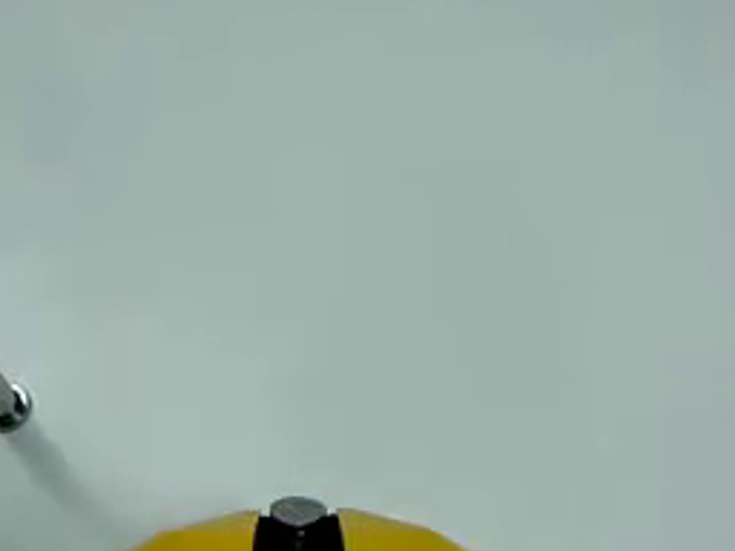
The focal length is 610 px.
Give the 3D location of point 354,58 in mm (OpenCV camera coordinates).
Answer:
(-5, -114, 306)

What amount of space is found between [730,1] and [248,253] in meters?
0.488

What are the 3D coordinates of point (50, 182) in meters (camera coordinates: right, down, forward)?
(-0.138, -0.040, 0.237)

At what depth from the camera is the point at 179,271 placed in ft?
0.695

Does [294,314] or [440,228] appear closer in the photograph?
[294,314]

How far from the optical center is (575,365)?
0.647 feet

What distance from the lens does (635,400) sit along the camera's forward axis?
0.623ft

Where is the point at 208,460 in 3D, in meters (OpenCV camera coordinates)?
(-0.046, 0.055, 0.169)

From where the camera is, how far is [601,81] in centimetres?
31.2

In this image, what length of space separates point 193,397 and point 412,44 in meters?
0.231

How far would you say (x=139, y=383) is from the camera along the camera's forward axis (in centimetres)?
18.3

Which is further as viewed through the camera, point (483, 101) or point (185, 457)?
point (483, 101)

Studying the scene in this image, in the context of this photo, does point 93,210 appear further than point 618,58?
No

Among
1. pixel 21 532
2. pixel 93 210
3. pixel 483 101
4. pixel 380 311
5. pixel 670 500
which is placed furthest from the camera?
pixel 483 101

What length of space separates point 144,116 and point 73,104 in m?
0.044

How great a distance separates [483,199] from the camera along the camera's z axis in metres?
0.245

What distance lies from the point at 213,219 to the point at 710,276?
0.205m

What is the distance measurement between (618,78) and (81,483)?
32.8 cm

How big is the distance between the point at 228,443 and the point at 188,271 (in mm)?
69

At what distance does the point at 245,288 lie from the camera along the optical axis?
0.209 metres

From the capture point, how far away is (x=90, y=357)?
0.186 m

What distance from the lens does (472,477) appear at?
17.1 cm

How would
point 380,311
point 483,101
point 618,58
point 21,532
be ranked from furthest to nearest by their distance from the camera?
point 618,58, point 483,101, point 380,311, point 21,532
